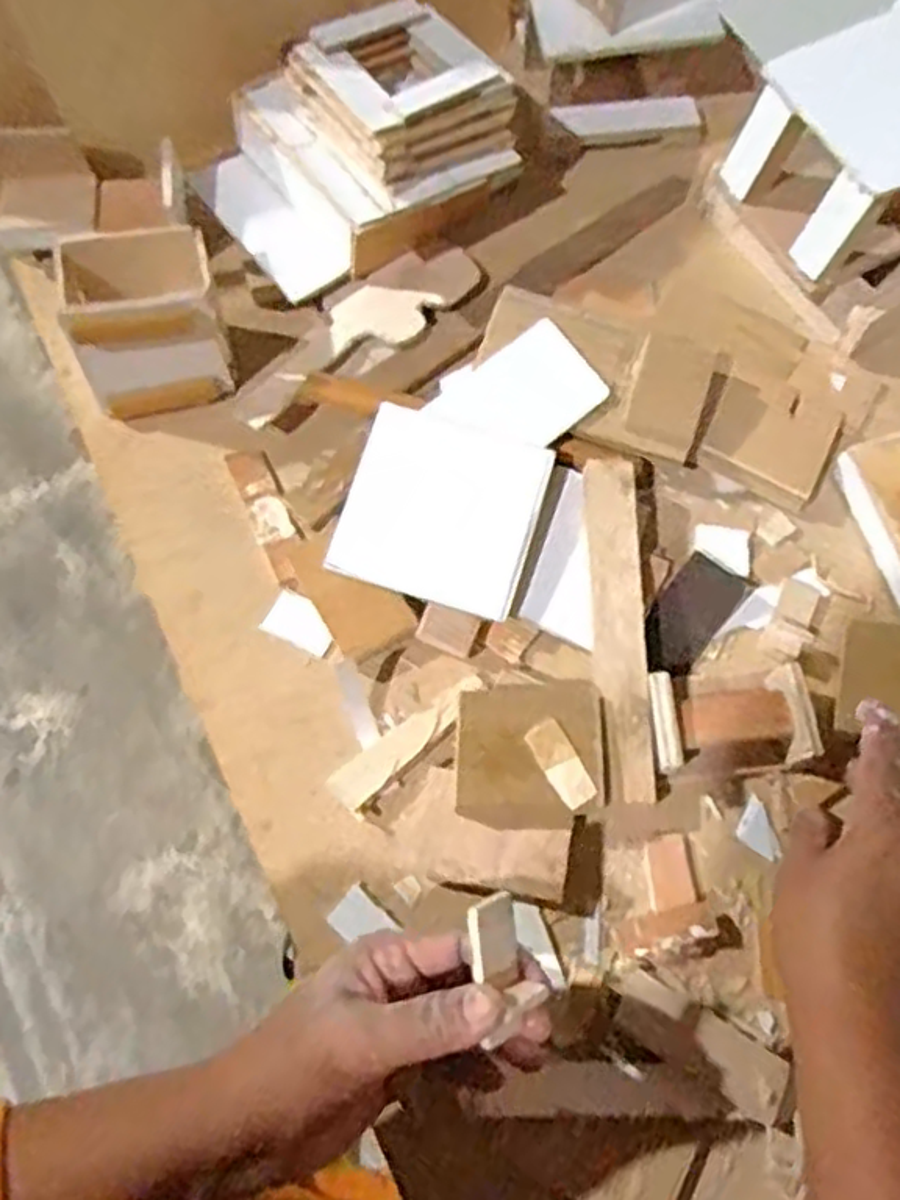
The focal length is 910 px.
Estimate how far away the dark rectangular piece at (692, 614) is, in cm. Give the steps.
Edge pixels: (727, 569), (649, 668)
Actual size ≈ 6.9 cm
Size in the image = √((727 - 649)² + (668 - 569)²) = 126 px
Depth = focal length × actual size / size in the image = 910 × 6.9 / 126 = 49.8 cm
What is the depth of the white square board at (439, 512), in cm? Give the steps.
Edge pixels: (350, 485), (531, 541)
Actual size ≈ 10.2 cm
Size in the image = √((531 - 350)² + (541 - 485)²) = 189 px
Depth = focal length × actual size / size in the image = 910 × 10.2 / 189 = 49.1 cm
